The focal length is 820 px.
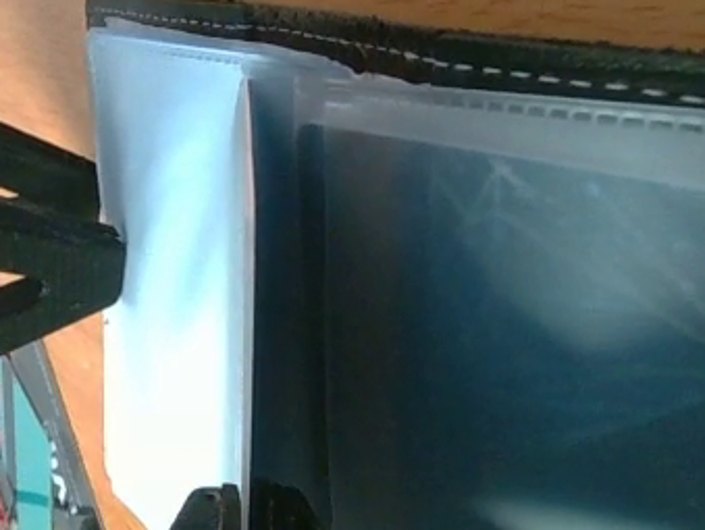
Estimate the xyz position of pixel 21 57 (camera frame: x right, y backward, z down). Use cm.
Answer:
(-8.5, -19.9, -5.3)

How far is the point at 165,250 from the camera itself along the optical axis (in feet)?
0.443

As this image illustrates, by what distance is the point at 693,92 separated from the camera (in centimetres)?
6.7

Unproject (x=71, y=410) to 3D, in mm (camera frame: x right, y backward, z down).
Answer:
(-81, -228, 42)

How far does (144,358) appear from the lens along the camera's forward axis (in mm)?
151

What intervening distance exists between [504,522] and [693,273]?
36mm

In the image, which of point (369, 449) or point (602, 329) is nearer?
point (602, 329)

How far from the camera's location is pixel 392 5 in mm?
93

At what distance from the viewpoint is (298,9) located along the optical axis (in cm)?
10.6

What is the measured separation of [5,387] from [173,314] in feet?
0.582

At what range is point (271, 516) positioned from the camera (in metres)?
0.084

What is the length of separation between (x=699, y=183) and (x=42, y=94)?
0.548 ft

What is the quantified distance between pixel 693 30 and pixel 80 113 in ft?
0.457

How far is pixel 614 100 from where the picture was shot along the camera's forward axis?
7.2 cm

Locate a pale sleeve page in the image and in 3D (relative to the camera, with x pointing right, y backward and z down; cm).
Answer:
[173, 289], at (-3.0, -13.5, 0.4)

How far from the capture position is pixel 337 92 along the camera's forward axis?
99 millimetres

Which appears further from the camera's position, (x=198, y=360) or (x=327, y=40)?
(x=198, y=360)

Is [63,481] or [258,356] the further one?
[63,481]
